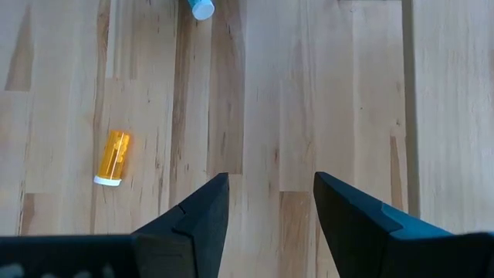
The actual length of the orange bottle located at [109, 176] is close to 63 millimeters.
